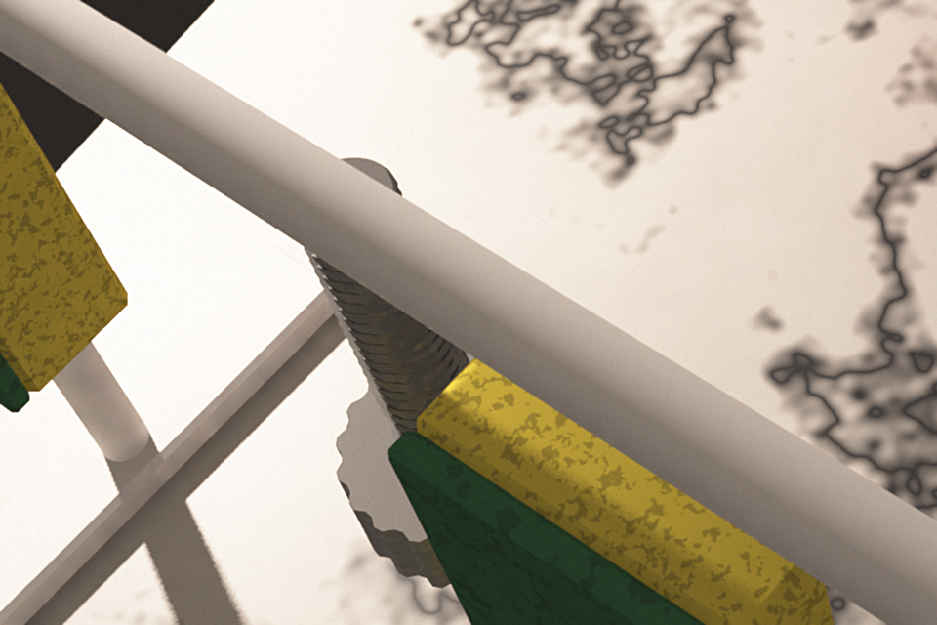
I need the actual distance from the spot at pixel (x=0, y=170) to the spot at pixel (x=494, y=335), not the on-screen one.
17.8 centimetres
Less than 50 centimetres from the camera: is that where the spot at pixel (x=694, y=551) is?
yes
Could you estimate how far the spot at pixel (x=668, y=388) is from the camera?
31.4 centimetres
